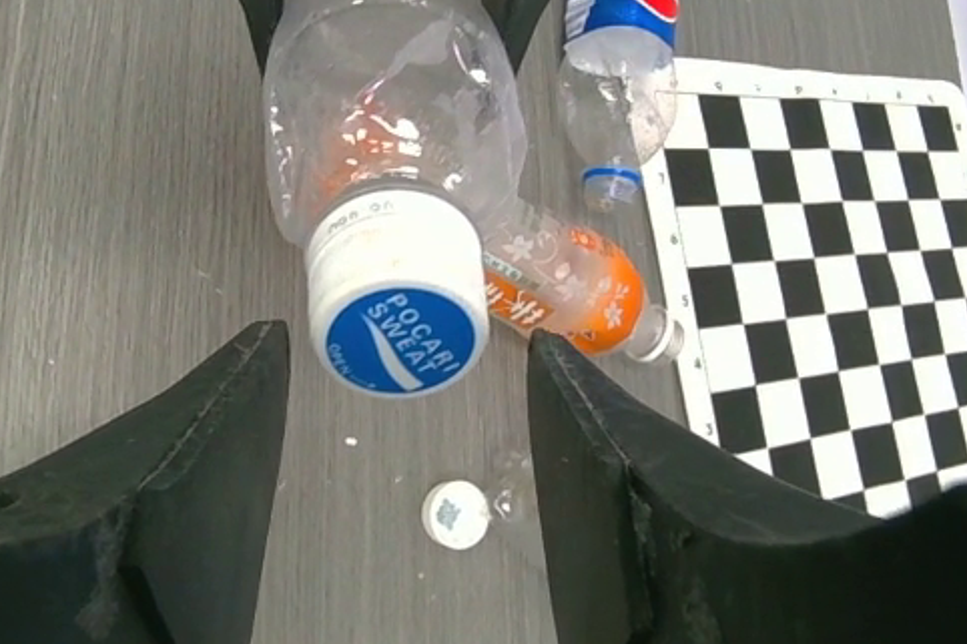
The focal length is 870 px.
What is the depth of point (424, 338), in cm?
13.7
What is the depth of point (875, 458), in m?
0.543
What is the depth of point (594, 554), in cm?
8.8
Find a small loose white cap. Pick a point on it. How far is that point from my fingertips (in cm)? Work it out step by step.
Where the fingertips would meet: at (401, 345), depth ≈ 14.9 cm
Small loose white cap: at (456, 512), depth ≈ 40.8 cm
Forward = object depth - fingertip depth = 40.8 - 14.9 = 25.9 cm
Right of the fingertips ≈ 2.0 cm
Down from the fingertips ≈ 10.8 cm
Straight-line distance = √(forward² + right² + down²) = √(25.9² + 2.0² + 10.8²) = 28.1 cm
